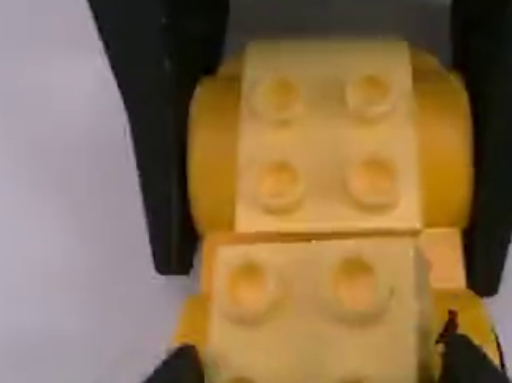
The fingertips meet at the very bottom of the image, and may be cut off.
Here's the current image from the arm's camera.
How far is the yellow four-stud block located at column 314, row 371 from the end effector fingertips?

1.1cm

